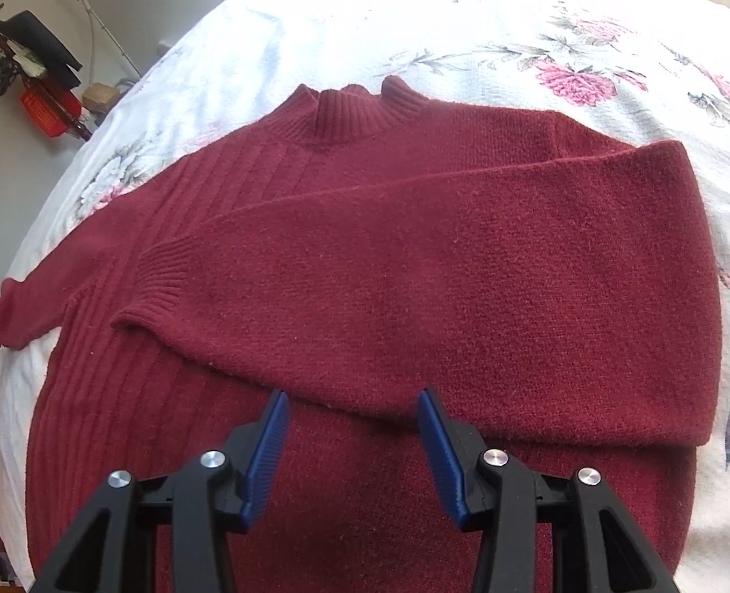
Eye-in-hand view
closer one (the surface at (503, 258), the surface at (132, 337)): surface at (503, 258)
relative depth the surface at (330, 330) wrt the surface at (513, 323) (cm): 2.3
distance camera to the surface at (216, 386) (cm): 15.2
